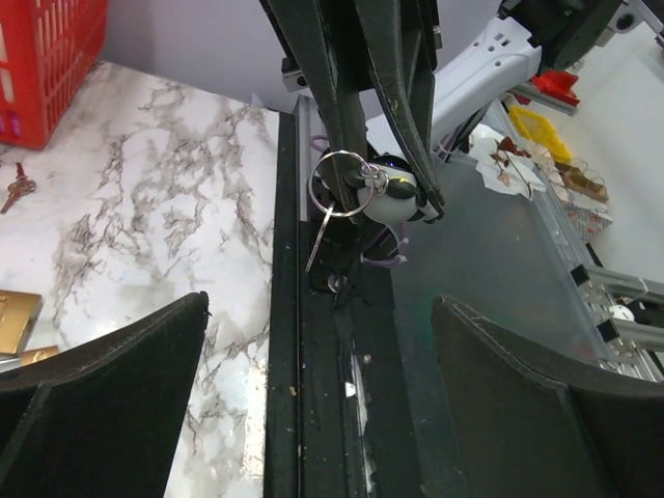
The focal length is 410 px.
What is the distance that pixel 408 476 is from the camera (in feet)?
1.30

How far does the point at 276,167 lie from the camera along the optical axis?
1.971ft

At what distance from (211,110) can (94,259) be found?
0.32 meters

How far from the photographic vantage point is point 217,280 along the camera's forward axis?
1.474 ft

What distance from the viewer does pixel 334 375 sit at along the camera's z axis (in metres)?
0.43

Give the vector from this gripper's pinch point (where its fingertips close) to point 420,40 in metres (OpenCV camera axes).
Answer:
(0.043, -0.110, 0.023)

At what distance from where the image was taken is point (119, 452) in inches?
3.59

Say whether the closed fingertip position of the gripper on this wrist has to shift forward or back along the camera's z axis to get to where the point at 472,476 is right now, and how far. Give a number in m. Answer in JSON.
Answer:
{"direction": "back", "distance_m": 0.043}

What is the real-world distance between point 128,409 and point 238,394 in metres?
0.31

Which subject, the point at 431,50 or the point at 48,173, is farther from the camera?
the point at 48,173

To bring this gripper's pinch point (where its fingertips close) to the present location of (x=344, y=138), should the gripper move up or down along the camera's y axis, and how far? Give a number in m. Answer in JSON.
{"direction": "up", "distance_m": 0.061}

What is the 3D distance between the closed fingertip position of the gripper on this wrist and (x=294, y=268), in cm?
35.9

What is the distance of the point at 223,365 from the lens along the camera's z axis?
0.40 metres

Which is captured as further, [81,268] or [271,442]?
[81,268]

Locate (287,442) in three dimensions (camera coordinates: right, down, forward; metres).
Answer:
(-0.044, 0.177, 0.379)

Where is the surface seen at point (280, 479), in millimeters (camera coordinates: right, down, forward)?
(-48, 200, 357)

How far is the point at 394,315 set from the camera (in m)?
0.51

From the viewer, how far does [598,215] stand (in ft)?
7.17

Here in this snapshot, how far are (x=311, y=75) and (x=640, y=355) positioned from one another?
74.4 cm

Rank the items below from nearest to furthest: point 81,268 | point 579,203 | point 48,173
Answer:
1. point 81,268
2. point 48,173
3. point 579,203

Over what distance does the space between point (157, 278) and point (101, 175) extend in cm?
15.6

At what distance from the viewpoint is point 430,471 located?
0.41 m

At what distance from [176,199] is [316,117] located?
0.33m

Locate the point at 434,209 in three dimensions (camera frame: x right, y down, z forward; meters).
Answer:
(0.037, -0.017, 0.151)

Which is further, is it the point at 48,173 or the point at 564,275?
the point at 564,275

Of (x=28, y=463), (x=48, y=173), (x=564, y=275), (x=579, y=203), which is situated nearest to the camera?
(x=28, y=463)

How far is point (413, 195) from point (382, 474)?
0.34 meters
